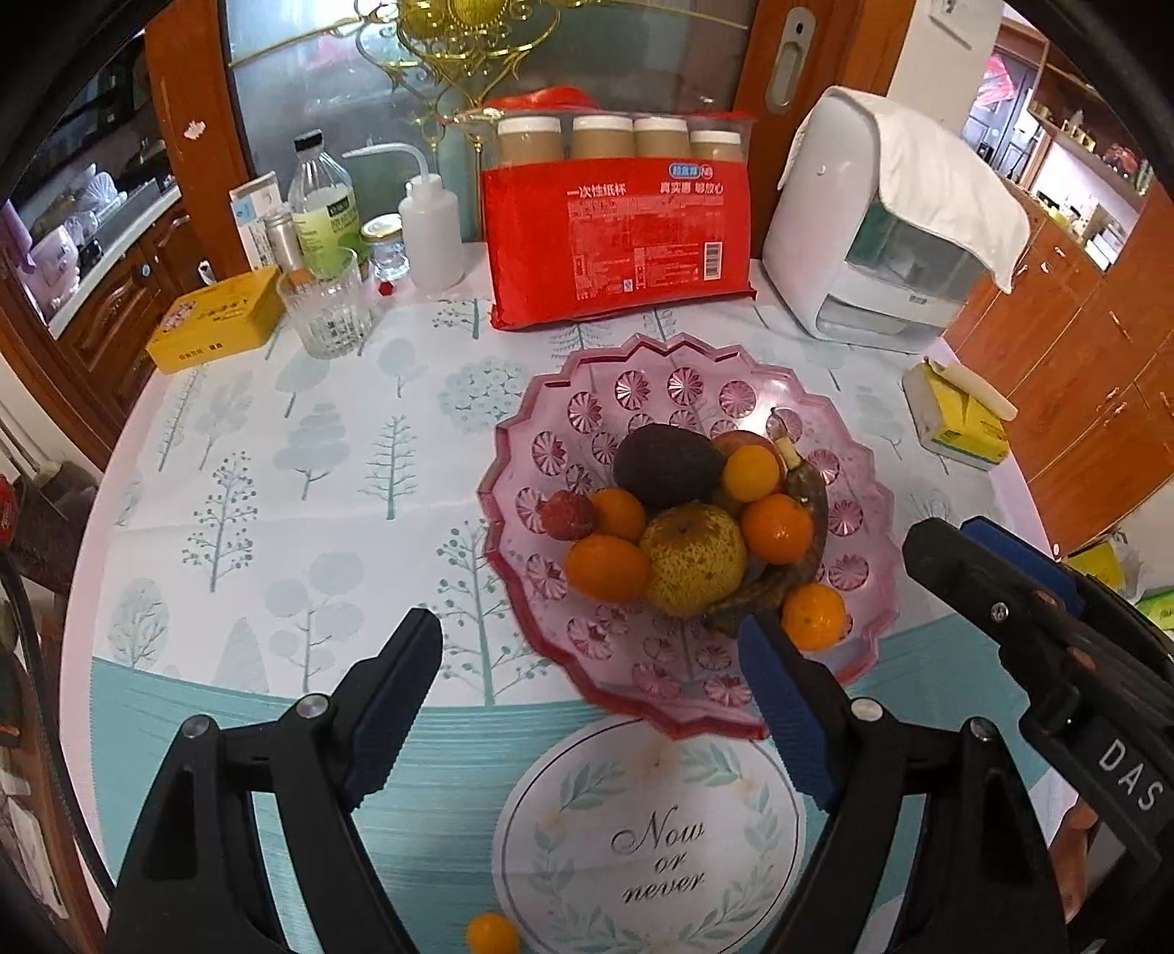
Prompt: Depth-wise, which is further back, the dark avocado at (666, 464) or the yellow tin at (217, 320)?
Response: The yellow tin is further away.

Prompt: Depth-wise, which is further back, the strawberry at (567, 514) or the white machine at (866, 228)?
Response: The white machine is further away.

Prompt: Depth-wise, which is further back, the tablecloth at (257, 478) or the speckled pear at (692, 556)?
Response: The tablecloth is further away.

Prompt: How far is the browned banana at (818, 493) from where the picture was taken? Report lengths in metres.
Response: 0.272 m from the camera.

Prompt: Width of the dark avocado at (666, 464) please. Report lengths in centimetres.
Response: About 6.9 cm, judging by the image.

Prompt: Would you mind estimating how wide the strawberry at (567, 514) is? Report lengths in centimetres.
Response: Around 3.2 cm across.

